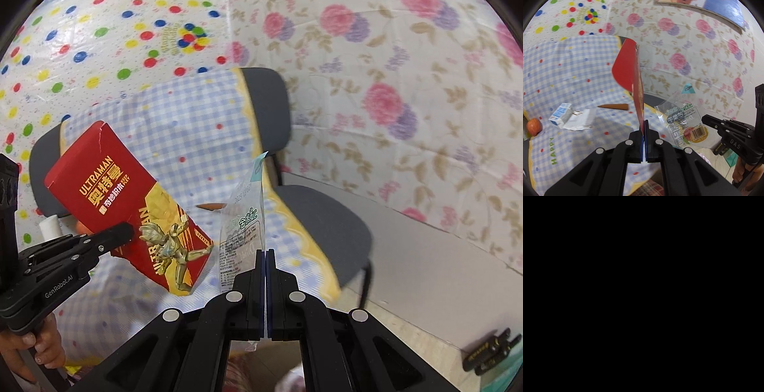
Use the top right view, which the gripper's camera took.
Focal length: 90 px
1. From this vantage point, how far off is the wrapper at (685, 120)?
It's 7.1 inches away.
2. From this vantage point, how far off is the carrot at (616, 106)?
It's 15.4 inches away.
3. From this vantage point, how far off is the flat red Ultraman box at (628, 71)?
It's 3.3 inches away.
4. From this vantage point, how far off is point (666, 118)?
It's 8.0 inches away.
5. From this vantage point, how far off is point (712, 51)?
It's 15.9 inches away.
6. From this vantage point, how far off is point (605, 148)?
It's 8.0 inches away.
